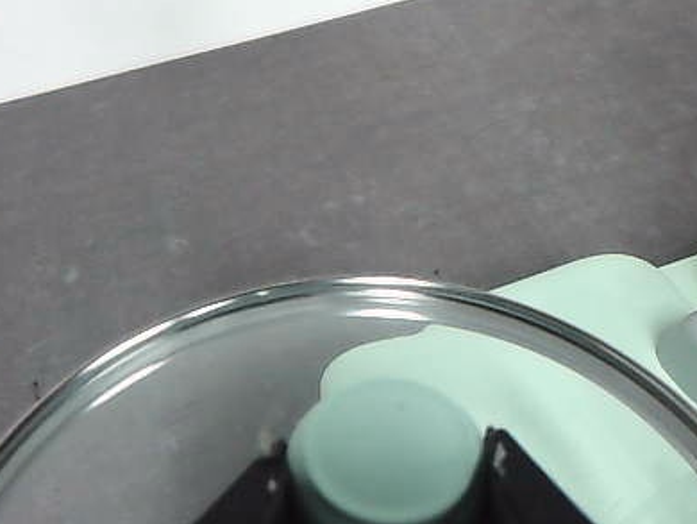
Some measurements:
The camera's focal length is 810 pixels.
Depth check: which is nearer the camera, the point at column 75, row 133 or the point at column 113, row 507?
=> the point at column 113, row 507
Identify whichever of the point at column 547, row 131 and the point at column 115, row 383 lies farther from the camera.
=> the point at column 547, row 131
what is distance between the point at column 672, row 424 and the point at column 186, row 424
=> 103 millimetres
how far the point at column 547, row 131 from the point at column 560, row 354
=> 403 millimetres
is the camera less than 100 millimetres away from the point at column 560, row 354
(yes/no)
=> no
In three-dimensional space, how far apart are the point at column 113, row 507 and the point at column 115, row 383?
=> 25 millimetres
